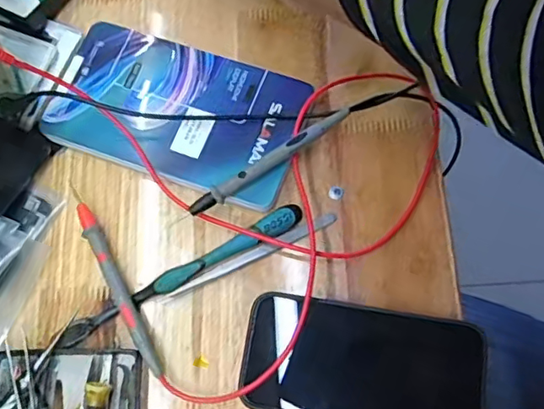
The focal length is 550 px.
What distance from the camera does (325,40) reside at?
1.405 feet

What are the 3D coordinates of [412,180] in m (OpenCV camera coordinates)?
(0.100, -0.017, 0.396)

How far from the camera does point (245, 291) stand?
0.372 m

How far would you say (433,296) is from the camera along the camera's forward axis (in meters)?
0.366

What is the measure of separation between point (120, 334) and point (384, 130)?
236mm

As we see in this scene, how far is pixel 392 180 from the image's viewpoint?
0.397m

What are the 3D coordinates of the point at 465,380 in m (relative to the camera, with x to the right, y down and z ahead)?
(0.118, 0.108, 0.338)

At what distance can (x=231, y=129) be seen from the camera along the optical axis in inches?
15.48

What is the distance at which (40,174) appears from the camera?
40.8cm

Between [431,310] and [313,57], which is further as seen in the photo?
[313,57]

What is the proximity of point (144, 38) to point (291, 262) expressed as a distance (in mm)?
205

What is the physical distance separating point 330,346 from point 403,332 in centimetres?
4.7

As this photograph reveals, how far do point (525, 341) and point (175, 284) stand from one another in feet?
1.036

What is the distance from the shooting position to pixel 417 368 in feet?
1.128

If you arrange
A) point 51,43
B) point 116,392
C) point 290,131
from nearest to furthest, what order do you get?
point 116,392
point 290,131
point 51,43

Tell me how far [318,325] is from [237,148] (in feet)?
0.438

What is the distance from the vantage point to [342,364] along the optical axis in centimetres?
34.8

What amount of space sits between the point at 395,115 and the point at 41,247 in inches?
10.71

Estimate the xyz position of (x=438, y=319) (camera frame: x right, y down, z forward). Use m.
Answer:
(0.107, 0.074, 0.355)

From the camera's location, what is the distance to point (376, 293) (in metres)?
0.371

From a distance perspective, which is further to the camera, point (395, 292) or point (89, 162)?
point (89, 162)

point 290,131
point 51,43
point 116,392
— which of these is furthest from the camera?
point 51,43
